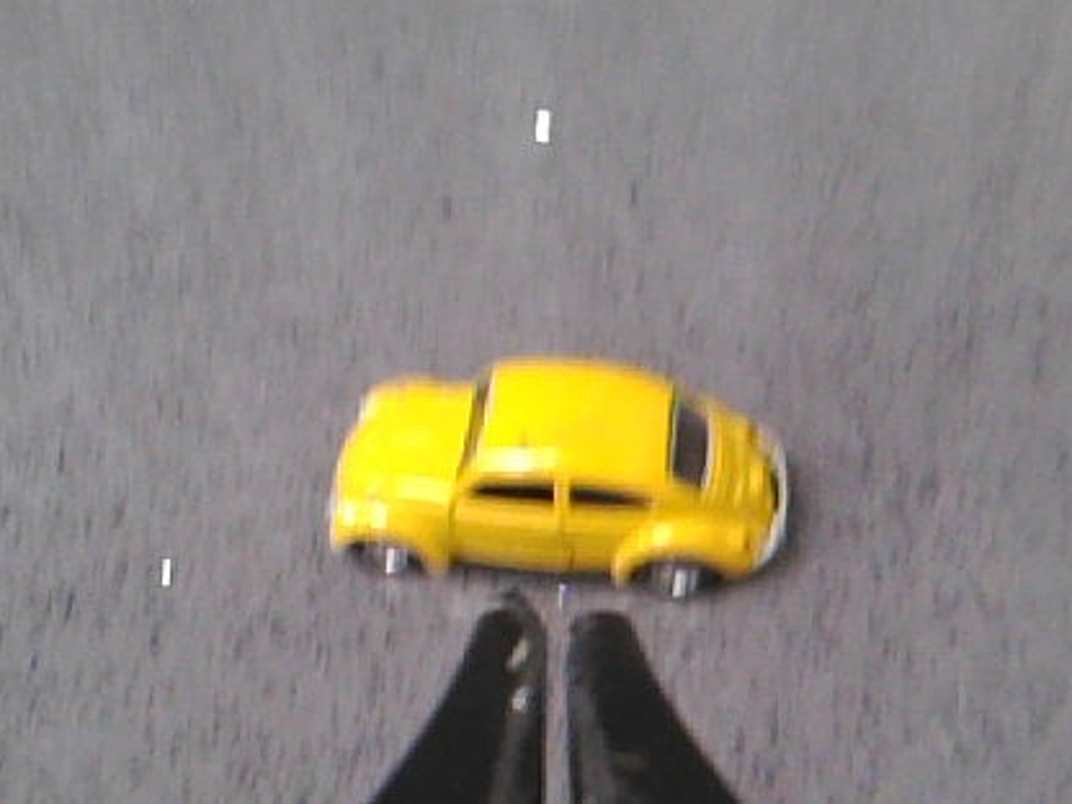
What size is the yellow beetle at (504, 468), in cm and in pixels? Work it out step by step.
Physical size ≈ 10.8 cm
Opposite edges: (341, 455), (788, 491)
Size in pixels = √((788 − 341)² + (491 − 455)²) = 448 px
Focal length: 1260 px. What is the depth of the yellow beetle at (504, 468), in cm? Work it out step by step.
Distance from the camera = focal length × physical size ÷ size in pixels = 1260 × 10.8 ÷ 448 = 30.4 cm
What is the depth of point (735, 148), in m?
0.41
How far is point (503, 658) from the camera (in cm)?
10.0
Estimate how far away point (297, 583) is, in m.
0.31
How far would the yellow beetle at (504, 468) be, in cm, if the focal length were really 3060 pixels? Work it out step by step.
Distance from the camera = focal length × physical size ÷ size in pixels = 3060 × 10.8 ÷ 448 = 73.8 cm
